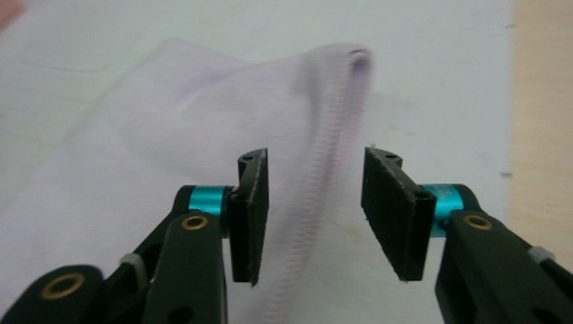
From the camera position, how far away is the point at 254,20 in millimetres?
274

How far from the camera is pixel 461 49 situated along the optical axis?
8.31 inches

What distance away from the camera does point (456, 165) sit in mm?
169

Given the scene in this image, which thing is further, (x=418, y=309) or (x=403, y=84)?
(x=403, y=84)

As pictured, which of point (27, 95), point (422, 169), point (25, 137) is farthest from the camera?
point (27, 95)

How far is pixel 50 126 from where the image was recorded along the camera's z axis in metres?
0.255

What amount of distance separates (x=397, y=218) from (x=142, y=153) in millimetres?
198

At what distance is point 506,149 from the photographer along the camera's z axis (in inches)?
6.64

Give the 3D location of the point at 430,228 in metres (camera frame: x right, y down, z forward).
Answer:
(0.035, 0.016, 0.071)

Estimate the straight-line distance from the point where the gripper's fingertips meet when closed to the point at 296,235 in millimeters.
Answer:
64

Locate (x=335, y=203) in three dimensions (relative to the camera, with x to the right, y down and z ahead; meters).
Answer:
(0.029, 0.024, 0.171)

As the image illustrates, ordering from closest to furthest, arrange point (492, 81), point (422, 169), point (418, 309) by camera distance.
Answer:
point (418, 309) < point (422, 169) < point (492, 81)

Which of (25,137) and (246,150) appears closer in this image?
(246,150)

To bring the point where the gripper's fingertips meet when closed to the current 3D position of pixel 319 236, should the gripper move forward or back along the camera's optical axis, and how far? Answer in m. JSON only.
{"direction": "forward", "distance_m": 0.051}

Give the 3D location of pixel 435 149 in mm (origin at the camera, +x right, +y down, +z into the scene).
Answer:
(90, -7, 176)

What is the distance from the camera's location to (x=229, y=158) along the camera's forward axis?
0.658 ft

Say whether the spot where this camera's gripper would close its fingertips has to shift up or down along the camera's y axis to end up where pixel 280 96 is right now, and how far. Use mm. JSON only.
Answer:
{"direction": "up", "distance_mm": 55}

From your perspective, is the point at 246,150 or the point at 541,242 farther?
the point at 246,150

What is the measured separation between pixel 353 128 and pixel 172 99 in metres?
0.149

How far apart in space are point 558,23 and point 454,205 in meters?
0.238

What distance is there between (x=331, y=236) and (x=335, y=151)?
0.180ft

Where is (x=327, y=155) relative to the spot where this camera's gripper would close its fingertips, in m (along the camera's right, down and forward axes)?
(0.017, -0.010, 0.074)

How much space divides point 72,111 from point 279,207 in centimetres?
21.7

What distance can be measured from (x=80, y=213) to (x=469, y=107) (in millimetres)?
269

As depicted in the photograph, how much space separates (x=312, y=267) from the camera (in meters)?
0.156

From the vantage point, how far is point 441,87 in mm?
198

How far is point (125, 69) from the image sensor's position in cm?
27.6
